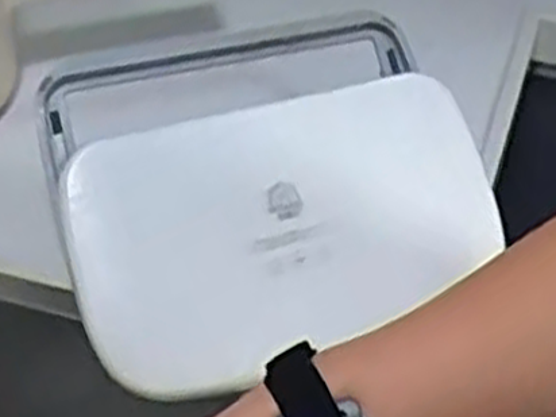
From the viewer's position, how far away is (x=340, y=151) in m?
0.625

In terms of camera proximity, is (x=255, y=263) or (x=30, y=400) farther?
(x=30, y=400)

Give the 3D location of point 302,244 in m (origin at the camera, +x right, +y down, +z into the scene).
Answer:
(0.015, 0.021, 0.615)

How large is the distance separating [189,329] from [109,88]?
0.588 feet

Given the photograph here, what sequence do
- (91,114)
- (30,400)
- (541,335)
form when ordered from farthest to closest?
(30,400) > (91,114) > (541,335)

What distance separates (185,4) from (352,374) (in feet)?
1.581

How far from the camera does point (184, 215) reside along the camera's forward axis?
0.598 meters

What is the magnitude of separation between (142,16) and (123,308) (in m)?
0.359

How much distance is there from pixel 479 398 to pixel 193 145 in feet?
0.847

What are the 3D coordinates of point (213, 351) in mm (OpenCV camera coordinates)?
(-36, 81, 597)

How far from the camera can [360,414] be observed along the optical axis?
1.391ft

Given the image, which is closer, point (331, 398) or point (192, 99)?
point (331, 398)

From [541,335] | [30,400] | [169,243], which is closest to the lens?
[541,335]

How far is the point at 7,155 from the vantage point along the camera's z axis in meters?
0.793

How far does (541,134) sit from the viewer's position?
0.891 m

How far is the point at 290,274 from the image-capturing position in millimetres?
611

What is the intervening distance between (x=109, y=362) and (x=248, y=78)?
0.224m

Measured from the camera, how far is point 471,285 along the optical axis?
1.454 feet

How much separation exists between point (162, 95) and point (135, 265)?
157mm

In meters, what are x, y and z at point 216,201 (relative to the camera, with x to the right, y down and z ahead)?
(-0.035, -0.004, 0.604)

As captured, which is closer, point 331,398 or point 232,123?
point 331,398

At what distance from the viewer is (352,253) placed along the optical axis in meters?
0.624

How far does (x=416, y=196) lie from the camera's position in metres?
0.629
